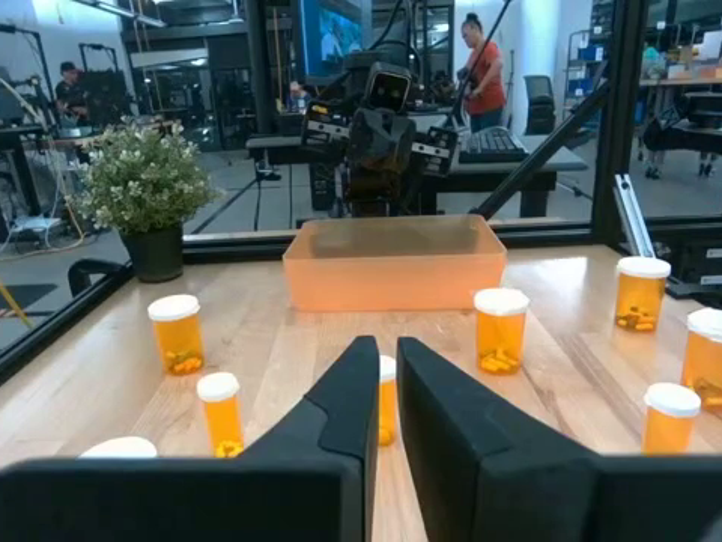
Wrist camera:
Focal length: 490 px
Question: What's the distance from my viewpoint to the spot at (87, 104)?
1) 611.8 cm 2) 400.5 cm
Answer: 2)

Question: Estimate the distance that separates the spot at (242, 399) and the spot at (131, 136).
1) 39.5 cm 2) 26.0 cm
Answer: 1)

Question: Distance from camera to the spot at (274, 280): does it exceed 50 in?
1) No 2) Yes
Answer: 1)

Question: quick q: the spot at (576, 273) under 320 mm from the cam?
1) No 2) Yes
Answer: 1)

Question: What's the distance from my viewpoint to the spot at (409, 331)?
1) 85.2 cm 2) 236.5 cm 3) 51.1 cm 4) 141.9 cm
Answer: 3)

